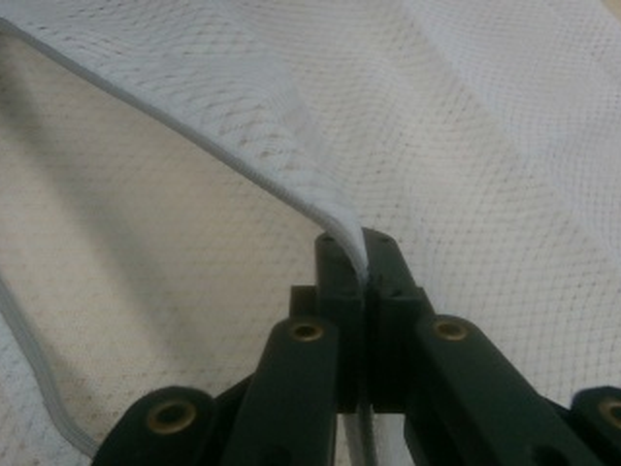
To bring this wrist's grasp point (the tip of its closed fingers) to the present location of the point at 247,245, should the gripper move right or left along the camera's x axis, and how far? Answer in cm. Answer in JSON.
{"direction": "left", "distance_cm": 3.6}

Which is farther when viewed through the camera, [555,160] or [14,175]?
[555,160]

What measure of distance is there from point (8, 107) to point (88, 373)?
0.388 ft

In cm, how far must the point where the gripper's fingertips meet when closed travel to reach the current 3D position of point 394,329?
3.8

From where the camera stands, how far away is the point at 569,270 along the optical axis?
219 mm

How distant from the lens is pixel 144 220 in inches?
6.93

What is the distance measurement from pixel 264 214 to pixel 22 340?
10.0cm

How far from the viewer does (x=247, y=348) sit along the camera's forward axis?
6.57 inches

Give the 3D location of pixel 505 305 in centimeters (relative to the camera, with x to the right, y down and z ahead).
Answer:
(9.5, 3.5, 20.4)

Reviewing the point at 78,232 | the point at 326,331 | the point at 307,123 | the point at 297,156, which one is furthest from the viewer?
the point at 307,123

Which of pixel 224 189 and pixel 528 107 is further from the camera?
pixel 528 107

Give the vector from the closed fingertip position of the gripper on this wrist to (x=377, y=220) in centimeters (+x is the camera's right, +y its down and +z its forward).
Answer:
(2.3, -1.3, 9.1)

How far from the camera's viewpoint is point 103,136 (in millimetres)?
184

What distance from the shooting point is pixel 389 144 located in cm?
22.2

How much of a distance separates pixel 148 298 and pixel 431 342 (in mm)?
129

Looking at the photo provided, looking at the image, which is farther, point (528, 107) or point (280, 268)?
point (528, 107)

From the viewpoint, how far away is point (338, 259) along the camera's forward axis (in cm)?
9.4

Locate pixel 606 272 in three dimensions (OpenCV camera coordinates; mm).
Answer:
(158, 21, 224)

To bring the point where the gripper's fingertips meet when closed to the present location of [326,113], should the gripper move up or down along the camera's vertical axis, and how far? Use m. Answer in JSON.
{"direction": "up", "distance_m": 0.069}

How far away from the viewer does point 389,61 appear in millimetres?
245

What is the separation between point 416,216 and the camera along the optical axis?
8.27 inches

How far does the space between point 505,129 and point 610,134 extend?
87mm

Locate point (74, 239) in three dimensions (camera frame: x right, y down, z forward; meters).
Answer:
(-0.093, 0.003, 0.166)

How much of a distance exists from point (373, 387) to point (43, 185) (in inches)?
6.28

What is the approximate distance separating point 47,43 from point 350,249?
123mm

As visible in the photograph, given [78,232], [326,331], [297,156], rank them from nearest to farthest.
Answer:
1. [326,331]
2. [297,156]
3. [78,232]

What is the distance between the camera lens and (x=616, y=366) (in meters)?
0.205
